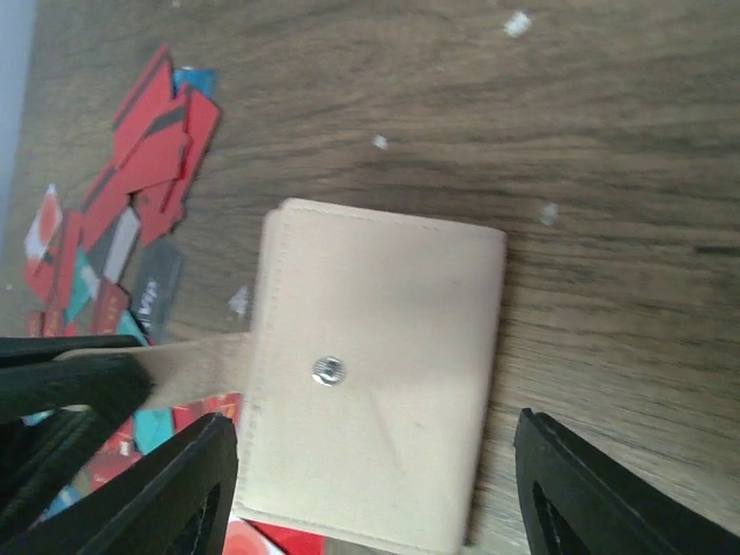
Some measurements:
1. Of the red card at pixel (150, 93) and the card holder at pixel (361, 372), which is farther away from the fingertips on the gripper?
The red card.
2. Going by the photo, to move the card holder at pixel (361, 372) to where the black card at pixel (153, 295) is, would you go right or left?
Left.
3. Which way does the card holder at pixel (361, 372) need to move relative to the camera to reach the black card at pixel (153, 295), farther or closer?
Farther.
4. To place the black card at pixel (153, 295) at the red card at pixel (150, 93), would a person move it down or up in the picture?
Up.
